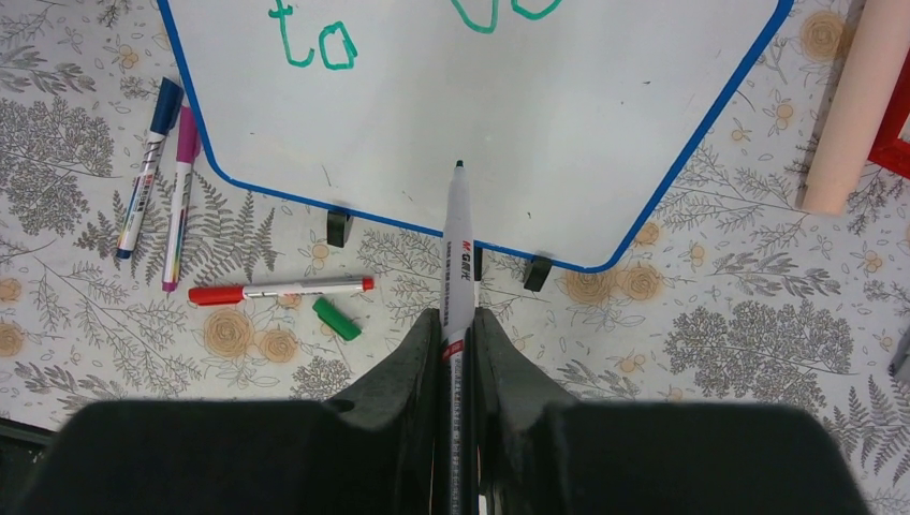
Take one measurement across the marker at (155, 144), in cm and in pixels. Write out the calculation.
True size: about 13.9 cm
Edge pixels: (125, 258), (173, 82)
Size in pixels = sqrt((173 - 125)^2 + (258 - 82)^2) = 182 px
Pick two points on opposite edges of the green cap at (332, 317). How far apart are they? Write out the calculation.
True size: about 4.0 cm
Edge pixels: (316, 303), (354, 337)
Size in pixels = sqrt((354 - 316)^2 + (337 - 303)^2) = 51 px
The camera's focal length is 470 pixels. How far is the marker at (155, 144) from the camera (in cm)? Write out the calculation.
Depth = focal length * true size / size in pixels = 470 * 13.9 / 182 = 35.9 cm
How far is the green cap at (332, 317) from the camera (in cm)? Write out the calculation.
Depth = focal length * true size / size in pixels = 470 * 4.0 / 51 = 36.9 cm
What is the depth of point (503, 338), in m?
0.116
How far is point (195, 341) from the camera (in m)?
0.365
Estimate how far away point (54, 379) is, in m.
0.365
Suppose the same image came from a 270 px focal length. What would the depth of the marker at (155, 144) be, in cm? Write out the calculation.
Depth = focal length * true size / size in pixels = 270 * 13.9 / 182 = 20.6 cm
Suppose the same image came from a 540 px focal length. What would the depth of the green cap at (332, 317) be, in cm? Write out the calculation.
Depth = focal length * true size / size in pixels = 540 * 4.0 / 51 = 42.4 cm
